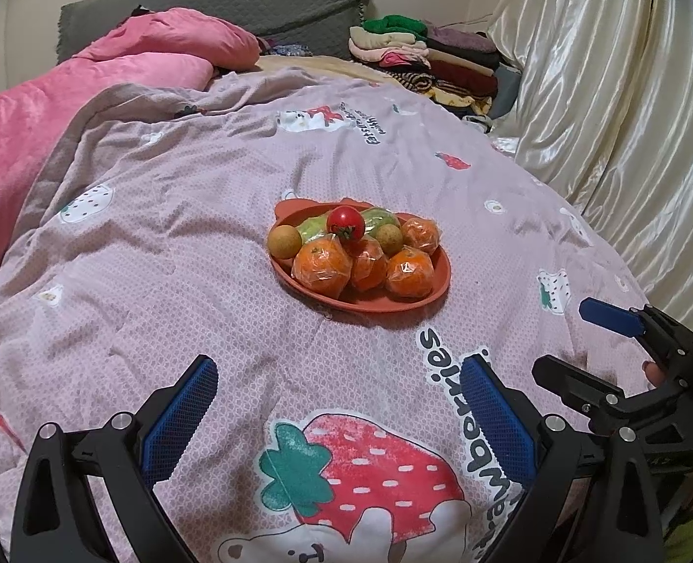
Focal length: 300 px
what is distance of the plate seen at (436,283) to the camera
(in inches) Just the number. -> 9.8
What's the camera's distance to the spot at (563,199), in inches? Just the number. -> 20.0
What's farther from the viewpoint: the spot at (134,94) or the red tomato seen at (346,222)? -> spot at (134,94)
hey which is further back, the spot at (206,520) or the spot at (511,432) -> spot at (206,520)
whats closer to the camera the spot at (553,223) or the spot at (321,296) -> spot at (321,296)
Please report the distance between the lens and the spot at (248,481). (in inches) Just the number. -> 5.0
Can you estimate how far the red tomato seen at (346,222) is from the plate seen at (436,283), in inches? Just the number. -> 3.8
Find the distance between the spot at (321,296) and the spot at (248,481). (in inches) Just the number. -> 5.0
